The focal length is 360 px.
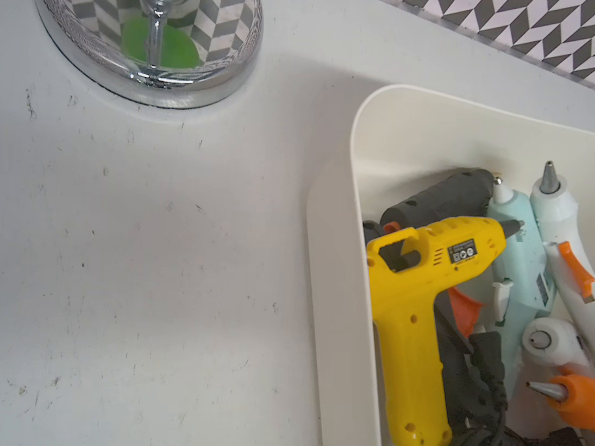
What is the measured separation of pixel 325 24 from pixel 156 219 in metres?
0.241

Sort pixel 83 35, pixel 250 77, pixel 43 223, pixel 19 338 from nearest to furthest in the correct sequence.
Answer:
pixel 19 338, pixel 43 223, pixel 83 35, pixel 250 77

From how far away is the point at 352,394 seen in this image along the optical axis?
183 mm

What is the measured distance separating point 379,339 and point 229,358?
3.88 inches

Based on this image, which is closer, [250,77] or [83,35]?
[83,35]

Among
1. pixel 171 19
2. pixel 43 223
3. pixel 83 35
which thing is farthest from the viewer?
pixel 171 19

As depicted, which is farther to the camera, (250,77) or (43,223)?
(250,77)

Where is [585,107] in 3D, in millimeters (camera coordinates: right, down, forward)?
(357, -134, 534)

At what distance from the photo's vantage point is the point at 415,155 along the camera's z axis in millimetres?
307

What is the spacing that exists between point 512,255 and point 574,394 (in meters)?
0.087

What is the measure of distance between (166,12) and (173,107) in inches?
2.36

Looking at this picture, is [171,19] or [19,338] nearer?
[19,338]

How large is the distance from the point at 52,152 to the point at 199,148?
9.1 cm

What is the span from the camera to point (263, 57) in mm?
304

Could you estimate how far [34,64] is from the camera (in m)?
0.215

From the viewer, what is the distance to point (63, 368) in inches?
6.66

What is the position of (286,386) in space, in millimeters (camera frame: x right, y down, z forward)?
(-8, 95, 220)

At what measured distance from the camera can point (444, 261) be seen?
0.230 m

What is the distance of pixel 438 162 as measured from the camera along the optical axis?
12.42 inches

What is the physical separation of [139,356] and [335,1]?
13.52 inches

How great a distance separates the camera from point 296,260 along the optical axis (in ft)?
0.829

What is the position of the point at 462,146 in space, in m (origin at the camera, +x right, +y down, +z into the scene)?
(0.122, -0.053, 0.305)

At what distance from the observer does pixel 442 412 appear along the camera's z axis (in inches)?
8.43
